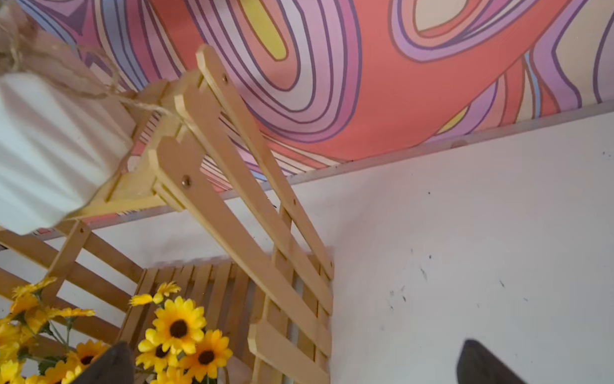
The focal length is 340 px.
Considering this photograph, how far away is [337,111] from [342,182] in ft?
0.32

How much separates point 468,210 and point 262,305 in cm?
27.4

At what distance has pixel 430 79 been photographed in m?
0.44

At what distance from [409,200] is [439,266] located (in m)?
0.09

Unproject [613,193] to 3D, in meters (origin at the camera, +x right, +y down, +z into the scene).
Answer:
(0.329, 0.000, 0.369)

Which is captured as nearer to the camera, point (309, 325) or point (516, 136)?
point (309, 325)

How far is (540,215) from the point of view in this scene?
381 millimetres

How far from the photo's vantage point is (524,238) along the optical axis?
374 mm

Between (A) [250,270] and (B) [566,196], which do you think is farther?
(B) [566,196]

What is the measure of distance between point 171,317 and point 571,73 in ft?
1.72

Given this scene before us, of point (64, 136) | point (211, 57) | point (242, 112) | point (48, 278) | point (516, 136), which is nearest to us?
point (64, 136)

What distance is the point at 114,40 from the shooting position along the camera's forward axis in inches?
16.28

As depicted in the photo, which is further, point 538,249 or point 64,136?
point 538,249

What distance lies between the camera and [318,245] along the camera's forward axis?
381 mm

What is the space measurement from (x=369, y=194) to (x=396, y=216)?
0.05 m

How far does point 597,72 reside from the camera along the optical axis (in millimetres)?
424

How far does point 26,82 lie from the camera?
145mm

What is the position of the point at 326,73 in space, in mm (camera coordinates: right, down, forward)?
(25, -150, 443)

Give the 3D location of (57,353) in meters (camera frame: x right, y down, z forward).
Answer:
(-0.254, 0.152, 0.346)

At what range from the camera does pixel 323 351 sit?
1.160ft

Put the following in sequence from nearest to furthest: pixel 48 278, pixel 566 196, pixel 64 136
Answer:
1. pixel 64 136
2. pixel 48 278
3. pixel 566 196

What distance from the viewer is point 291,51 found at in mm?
421

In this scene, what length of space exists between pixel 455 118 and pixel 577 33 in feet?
0.52
